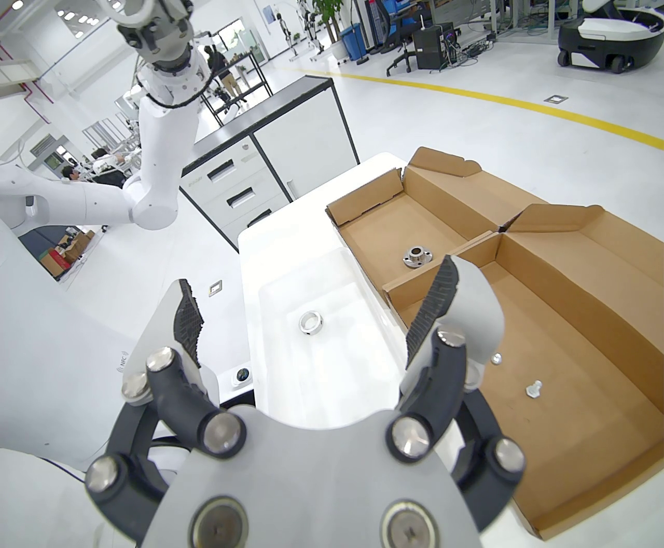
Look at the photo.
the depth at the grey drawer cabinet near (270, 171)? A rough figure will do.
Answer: Approximately 107 cm.
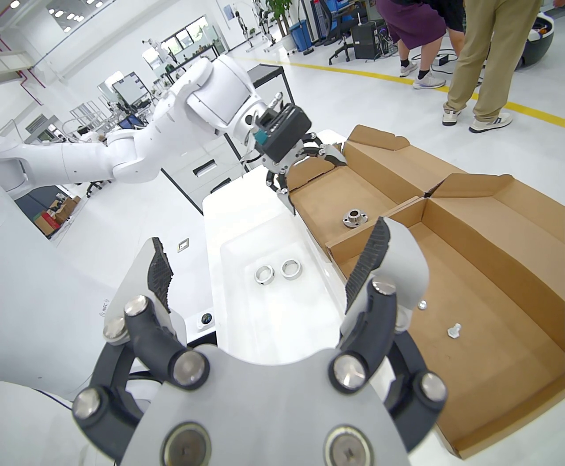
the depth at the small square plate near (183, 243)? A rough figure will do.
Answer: Approximately 186 cm.
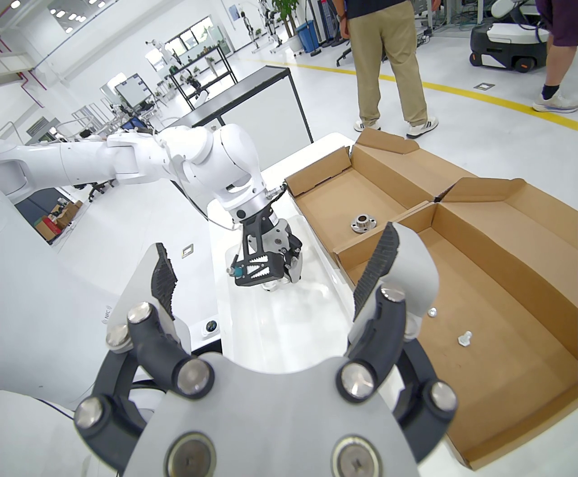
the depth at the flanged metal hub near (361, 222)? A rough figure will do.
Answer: Approximately 49 cm.
